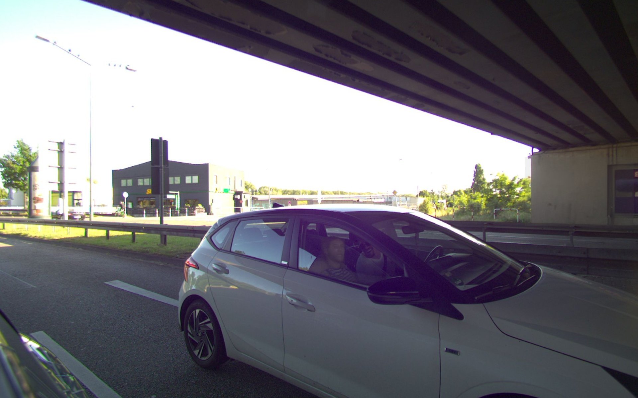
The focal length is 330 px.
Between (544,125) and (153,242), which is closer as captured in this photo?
(153,242)

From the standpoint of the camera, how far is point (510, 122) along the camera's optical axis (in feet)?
49.0

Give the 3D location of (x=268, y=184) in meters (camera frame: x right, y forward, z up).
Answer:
(-10.60, 78.17, 2.97)

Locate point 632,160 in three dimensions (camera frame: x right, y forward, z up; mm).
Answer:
(17656, 18401, 2019)

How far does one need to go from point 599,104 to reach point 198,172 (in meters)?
45.2

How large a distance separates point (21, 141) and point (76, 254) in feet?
150

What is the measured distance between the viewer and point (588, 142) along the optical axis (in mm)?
20044

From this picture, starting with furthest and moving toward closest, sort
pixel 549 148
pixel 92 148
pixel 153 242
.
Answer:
pixel 549 148, pixel 92 148, pixel 153 242

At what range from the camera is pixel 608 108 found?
15230 mm

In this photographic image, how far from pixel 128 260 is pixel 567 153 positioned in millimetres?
23799

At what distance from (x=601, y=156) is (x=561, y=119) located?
7.54 metres

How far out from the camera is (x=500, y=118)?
1418cm

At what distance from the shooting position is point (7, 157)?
4378cm

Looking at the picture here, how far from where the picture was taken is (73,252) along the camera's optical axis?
35.4 ft

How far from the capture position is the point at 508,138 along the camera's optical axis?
59.7ft

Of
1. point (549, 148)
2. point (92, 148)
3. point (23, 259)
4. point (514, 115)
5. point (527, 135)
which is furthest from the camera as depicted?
point (549, 148)

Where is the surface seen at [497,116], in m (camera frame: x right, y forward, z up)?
(7.64, 13.83, 3.31)

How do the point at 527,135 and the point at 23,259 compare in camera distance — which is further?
the point at 527,135

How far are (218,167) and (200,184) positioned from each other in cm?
389

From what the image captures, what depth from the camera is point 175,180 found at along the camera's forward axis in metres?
49.6

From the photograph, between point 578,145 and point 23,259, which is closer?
point 23,259

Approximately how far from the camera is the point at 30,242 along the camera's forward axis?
14476 millimetres

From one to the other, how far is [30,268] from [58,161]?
628 inches
